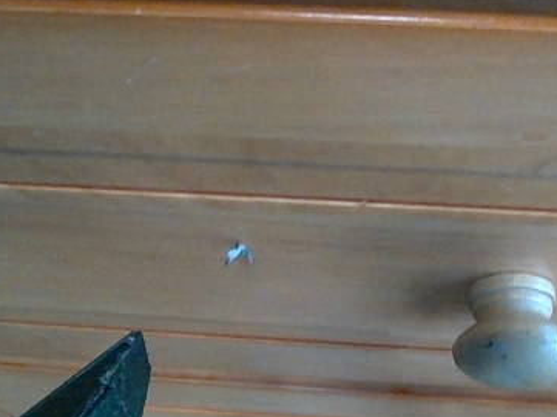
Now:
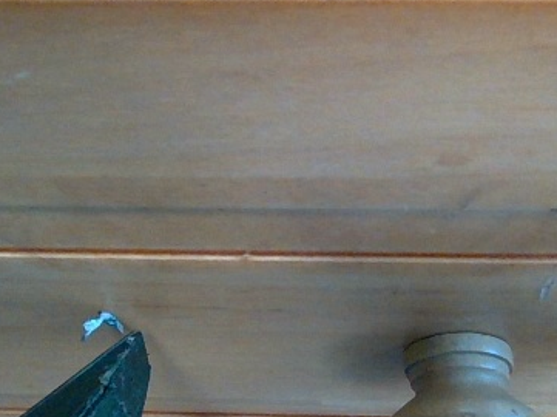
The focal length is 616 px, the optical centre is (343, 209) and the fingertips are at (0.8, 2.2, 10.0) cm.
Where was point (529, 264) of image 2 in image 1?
out of view
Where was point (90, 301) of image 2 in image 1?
[230, 235]
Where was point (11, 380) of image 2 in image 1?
[142, 301]
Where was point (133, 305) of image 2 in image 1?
[265, 239]
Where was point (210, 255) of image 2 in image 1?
[337, 201]
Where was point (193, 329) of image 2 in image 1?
[306, 262]
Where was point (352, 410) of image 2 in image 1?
[412, 340]
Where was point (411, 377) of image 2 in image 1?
[473, 307]
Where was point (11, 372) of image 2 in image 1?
[145, 294]
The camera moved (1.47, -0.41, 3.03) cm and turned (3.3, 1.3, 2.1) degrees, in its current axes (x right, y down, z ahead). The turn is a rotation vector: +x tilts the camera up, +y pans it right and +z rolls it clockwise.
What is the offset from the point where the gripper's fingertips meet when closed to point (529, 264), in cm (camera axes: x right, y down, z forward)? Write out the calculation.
Same point in image 1: out of view, so can't triangulate
Estimated depth: about 8.2 cm
Right of the camera = (x - centre x) * depth / focal length = (529 - 343) * 8.2 / 616 = 2.5 cm
Down from the camera = (y - centre y) * depth / focal length = (264 - 209) * 8.2 / 616 = 0.7 cm
Offset = (right, down, depth) - fingertips = (2.5, 0.7, 8.2) - (0.8, 2.2, 10.0) = (1.7, -1.5, -1.8) cm
Would closing now pinch that exact spot? no
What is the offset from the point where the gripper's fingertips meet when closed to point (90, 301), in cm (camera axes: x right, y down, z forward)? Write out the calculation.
Same point in image 1: (230, 235)
Lens distortion: small
Without the rotation = (230, 235) rotated by (-3.3, -1.3, -2.1) degrees = (217, 275)
Parallax in x = 217 - 90 = 127 px
Pixels from centre = 217 - 343 = -126 px
Depth = (focal length * move right - pixels from centre * move ahead) / parallax = (616 * 1.47 - (-126) * 3.03) / 127 = (905.52 - (-381.78)) / 127 = 1287.3 / 127 = 10.1 cm
Right of the camera = (x - centre x) * depth / focal length = (90 - 343) * 10.1 / 616 = -4.1 cm
Down from the camera = (y - centre y) * depth / focal length = (301 - 209) * 10.1 / 616 = 1.5 cm
Offset = (right, down, depth) - fingertips = (-4.1, 1.5, 10.1) - (0.8, 2.2, 10.0) = (-4.9, -0.7, 0.1) cm
Would closing now pinch that exact spot? no
